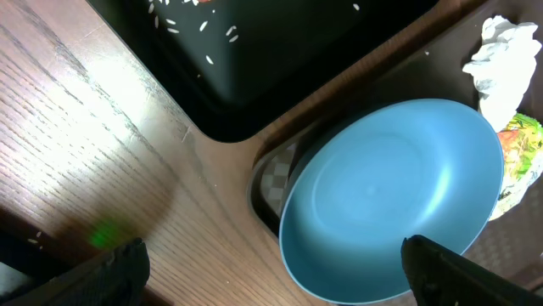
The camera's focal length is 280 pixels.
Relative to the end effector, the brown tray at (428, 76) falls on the right.
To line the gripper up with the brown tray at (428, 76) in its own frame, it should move 13.4 cm right and 2.8 cm up.
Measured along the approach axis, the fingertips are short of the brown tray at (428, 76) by 17.0 cm.
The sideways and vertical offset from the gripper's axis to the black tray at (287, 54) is 1.1 cm right and 4.8 cm up.
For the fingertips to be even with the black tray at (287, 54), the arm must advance 14.4 cm.
